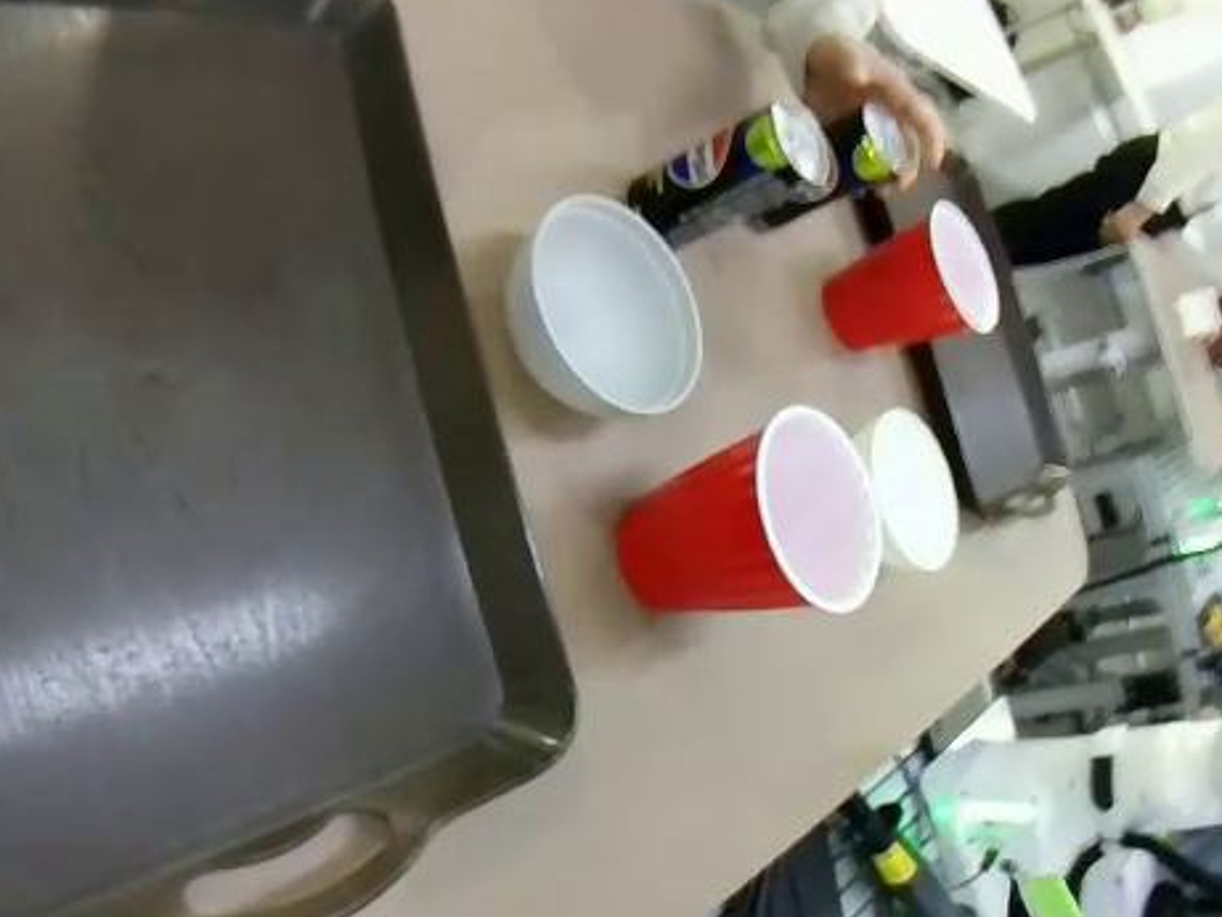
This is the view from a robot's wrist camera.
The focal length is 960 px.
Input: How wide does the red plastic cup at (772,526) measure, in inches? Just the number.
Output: 3.3
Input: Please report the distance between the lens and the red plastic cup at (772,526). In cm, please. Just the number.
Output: 45.7
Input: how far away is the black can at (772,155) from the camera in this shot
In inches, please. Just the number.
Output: 19.6
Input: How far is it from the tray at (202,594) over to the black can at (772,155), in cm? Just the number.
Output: 37.1
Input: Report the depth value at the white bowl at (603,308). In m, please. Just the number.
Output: 0.510
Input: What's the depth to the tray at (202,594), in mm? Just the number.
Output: 318
